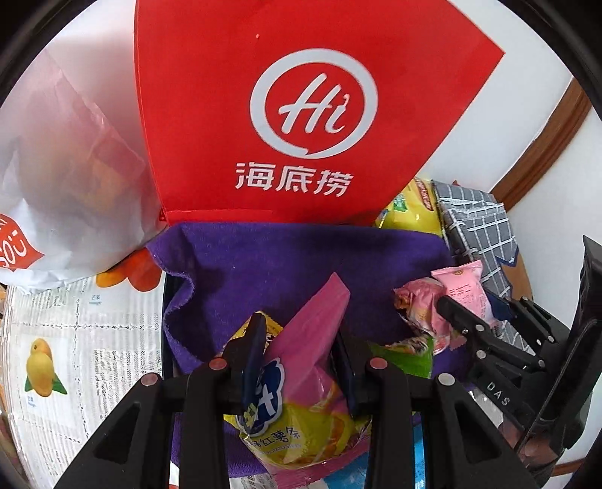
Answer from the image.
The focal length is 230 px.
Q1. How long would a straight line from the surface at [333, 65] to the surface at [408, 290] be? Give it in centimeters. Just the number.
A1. 19.6

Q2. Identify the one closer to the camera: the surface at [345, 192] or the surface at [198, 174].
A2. surface at [198, 174]

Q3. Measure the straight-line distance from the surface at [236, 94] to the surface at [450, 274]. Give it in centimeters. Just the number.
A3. 20.8

